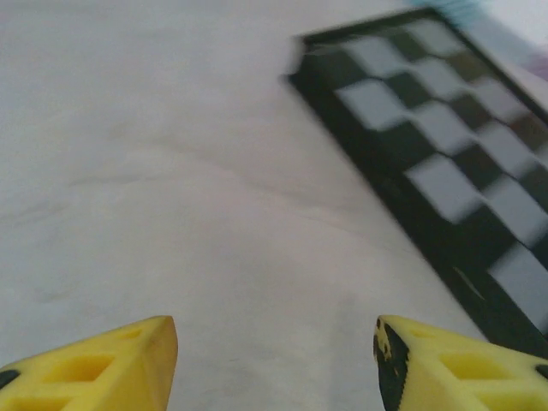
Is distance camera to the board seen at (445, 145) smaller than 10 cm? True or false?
false
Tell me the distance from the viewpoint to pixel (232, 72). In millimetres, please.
288 mm
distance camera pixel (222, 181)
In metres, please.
0.238 m
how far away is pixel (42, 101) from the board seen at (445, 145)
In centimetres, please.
29.2 cm
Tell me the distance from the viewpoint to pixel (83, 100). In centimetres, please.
24.2 cm
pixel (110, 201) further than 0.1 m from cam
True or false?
true
